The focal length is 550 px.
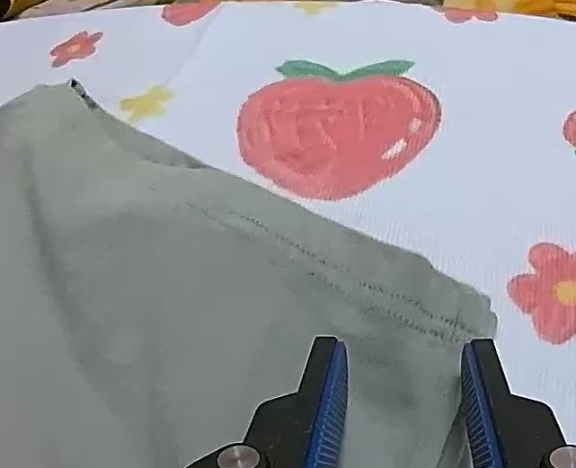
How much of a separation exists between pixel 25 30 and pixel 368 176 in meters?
0.274

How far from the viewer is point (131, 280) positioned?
0.158 metres

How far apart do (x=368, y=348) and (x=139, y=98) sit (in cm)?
17.2

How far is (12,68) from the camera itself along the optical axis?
302 millimetres

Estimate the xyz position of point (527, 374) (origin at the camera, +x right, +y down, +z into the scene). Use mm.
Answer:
(65, 39, 141)

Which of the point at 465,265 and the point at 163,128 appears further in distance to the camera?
the point at 163,128

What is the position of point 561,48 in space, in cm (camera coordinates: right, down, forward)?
(12.3, -8.7, 22.6)

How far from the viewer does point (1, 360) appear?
0.508 feet

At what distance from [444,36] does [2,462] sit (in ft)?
0.804

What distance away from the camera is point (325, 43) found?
0.254 metres

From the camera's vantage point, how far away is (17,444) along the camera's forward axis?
13.7 centimetres

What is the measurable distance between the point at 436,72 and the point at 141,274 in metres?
0.149

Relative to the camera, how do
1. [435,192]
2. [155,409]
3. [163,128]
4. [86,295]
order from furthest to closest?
1. [163,128]
2. [435,192]
3. [86,295]
4. [155,409]

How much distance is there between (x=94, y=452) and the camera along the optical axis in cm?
13.3

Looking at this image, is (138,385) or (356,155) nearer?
(138,385)

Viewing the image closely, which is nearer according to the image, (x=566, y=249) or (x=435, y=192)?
(x=566, y=249)

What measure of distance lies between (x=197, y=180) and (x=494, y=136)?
0.111 m

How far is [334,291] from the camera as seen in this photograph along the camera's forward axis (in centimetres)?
14.6

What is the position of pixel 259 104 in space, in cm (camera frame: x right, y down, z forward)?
(-1.3, -5.4, 23.3)

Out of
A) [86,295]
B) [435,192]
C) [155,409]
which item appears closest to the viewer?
[155,409]

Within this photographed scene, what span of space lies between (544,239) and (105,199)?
0.143 m

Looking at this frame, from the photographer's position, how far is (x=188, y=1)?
0.882 m

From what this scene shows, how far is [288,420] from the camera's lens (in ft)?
0.308
